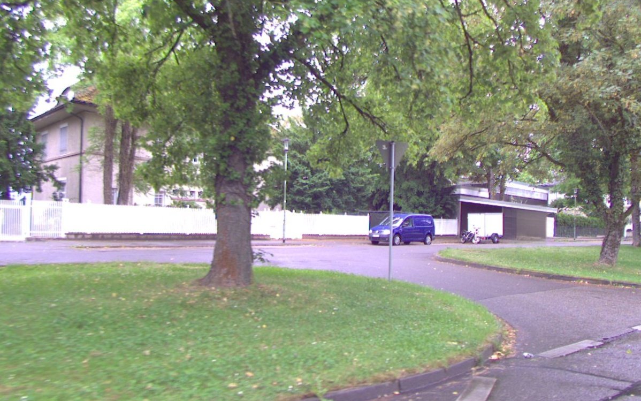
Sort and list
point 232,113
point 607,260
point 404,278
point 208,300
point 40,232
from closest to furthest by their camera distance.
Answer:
point 208,300 → point 232,113 → point 404,278 → point 607,260 → point 40,232

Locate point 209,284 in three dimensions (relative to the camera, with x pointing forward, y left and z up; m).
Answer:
(8.46, 1.79, -1.29)

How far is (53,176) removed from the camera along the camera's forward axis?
33.3m

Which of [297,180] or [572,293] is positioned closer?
[572,293]

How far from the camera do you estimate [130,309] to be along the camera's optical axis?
686 cm

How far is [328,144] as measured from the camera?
1262cm

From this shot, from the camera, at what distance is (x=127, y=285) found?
838 centimetres

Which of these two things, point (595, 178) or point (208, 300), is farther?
point (595, 178)

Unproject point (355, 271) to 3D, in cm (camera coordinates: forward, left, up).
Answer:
(1257, -83, -164)

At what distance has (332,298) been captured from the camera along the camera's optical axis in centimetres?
886

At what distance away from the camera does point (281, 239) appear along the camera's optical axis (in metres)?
29.8

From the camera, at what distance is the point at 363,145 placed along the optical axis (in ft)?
45.1

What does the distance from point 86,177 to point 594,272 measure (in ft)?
84.5

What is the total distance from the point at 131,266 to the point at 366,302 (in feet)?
19.9

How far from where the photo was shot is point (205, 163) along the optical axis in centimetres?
832

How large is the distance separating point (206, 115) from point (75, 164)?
25075mm

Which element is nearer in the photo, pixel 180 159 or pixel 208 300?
pixel 208 300

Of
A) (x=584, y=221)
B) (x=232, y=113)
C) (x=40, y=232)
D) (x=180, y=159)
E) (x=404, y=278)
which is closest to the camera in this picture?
(x=232, y=113)

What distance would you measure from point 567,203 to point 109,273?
70.0m

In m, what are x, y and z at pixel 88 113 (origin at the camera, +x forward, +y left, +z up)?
(30.02, 13.03, 4.69)

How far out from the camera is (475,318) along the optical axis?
8.21 meters

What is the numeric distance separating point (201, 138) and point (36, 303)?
313 centimetres

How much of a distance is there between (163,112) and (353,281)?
554 cm
